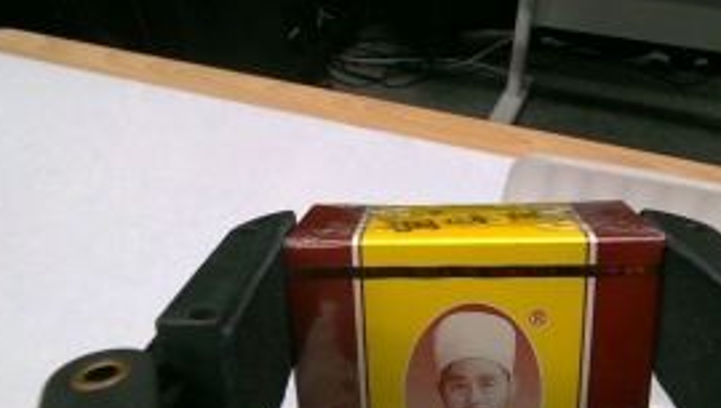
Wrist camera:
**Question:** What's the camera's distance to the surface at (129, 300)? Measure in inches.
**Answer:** about 11.9 in

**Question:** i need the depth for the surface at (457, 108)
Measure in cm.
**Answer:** about 174.4 cm

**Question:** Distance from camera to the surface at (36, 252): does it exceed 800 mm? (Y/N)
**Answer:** N

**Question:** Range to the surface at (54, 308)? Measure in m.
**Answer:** about 0.298 m

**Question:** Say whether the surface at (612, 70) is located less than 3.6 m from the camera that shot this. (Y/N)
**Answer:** Y

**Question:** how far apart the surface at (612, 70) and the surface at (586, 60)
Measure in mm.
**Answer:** about 107 mm

